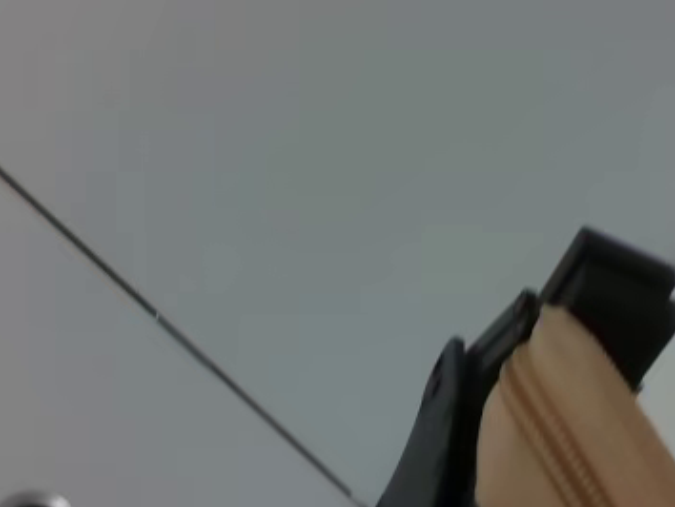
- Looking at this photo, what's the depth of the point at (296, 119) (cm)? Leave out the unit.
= 68.4
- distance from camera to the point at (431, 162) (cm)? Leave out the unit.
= 70.1
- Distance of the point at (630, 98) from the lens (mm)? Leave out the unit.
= 707
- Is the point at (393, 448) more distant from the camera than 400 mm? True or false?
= True.
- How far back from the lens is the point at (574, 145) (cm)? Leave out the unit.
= 71.0
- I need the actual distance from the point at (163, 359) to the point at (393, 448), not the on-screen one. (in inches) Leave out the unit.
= 6.3
